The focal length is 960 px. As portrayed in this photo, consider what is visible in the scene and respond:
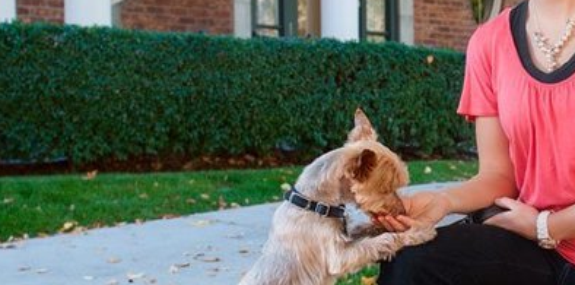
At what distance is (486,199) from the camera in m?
3.02

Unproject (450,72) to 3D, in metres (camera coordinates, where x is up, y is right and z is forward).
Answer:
(0.90, 2.08, 12.12)

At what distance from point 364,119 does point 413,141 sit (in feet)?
30.4

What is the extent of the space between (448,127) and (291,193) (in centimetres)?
946

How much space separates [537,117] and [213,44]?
305 inches

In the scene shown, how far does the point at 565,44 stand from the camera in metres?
2.77

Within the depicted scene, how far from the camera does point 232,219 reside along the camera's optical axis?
756cm

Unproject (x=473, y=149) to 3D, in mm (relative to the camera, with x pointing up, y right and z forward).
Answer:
(-101, 2497, 12683)

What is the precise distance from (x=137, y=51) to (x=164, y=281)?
446 centimetres

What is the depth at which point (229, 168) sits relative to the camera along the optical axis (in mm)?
10610

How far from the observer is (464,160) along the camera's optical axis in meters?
12.1

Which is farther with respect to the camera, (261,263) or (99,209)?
(99,209)

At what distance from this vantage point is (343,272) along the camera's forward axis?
9.27ft

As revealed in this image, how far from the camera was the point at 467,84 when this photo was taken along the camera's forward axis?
3.18 m

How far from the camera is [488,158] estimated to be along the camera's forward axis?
313cm

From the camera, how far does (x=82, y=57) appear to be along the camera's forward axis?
954cm

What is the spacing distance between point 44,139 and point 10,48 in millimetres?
895

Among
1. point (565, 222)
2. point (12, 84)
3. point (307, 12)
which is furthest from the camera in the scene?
point (307, 12)

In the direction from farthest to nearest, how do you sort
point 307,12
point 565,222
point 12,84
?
point 307,12, point 12,84, point 565,222

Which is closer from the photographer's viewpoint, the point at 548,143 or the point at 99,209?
the point at 548,143

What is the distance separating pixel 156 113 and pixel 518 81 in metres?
7.42

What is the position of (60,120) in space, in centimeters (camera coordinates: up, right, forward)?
(21, -213, 948)

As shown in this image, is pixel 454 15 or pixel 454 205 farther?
pixel 454 15
